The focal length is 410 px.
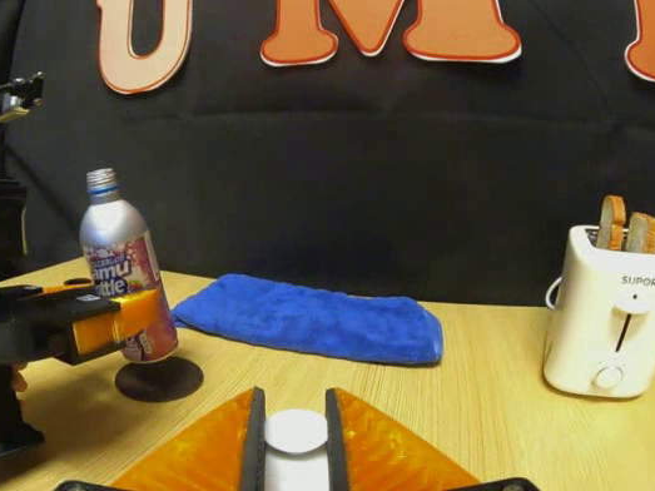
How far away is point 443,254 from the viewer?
0.528 m

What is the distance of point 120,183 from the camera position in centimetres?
66.8

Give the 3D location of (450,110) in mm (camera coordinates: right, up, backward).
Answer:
(155, 185, -453)

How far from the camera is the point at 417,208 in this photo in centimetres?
51.4

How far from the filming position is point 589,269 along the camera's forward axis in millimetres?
288

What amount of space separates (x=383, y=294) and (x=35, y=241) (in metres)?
0.870

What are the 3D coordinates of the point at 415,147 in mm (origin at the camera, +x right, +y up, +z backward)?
(113, 140, -486)

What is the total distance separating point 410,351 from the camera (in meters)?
0.404

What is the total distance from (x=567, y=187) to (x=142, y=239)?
0.470 m

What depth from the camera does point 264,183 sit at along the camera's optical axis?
0.571m

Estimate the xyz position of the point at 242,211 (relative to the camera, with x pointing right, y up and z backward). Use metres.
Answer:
(-0.129, 0.059, -0.596)

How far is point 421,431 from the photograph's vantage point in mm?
296

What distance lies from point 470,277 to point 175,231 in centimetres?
47.8

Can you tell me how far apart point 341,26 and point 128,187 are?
48.7cm

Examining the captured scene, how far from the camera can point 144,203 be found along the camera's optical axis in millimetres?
658

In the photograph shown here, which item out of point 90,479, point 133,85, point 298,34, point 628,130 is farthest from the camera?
point 133,85

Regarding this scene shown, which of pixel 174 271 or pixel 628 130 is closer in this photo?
pixel 628 130

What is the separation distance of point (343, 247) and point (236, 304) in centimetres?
17.6

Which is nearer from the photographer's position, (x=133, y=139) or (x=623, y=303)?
(x=623, y=303)

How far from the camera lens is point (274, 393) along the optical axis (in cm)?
35.5

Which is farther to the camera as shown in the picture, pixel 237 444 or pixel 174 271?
pixel 174 271

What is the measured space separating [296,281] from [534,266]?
0.350 m

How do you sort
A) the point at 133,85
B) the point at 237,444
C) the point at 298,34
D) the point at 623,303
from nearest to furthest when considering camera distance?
the point at 237,444, the point at 623,303, the point at 298,34, the point at 133,85
